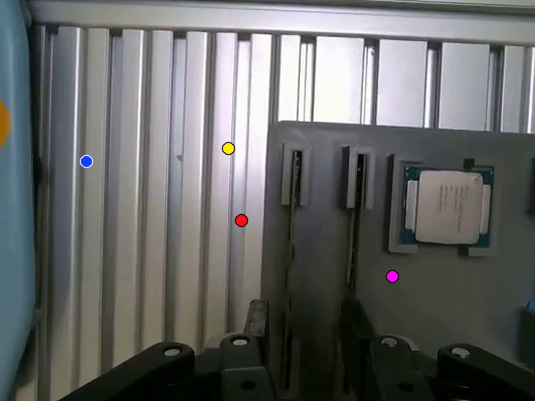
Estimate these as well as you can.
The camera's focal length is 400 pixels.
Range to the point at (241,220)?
25.2 centimetres
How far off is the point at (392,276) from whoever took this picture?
24.2 centimetres
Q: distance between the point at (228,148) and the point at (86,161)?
9.0 centimetres
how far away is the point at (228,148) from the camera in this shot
25.0 centimetres
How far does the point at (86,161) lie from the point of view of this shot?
25.2 centimetres
